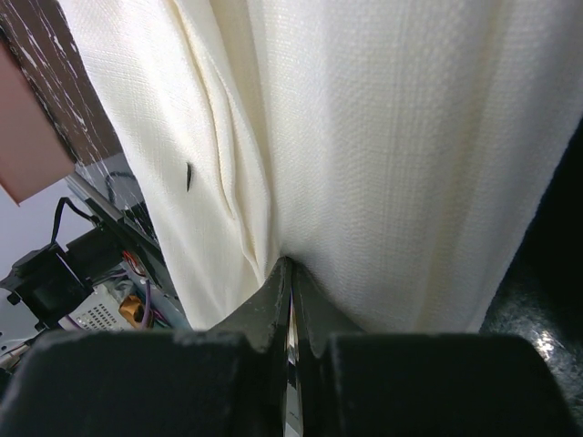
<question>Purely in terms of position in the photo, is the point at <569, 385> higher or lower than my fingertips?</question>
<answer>Lower.</answer>
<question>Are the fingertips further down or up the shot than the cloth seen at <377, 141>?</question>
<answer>Down.</answer>
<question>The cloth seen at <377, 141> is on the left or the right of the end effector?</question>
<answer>Right.</answer>
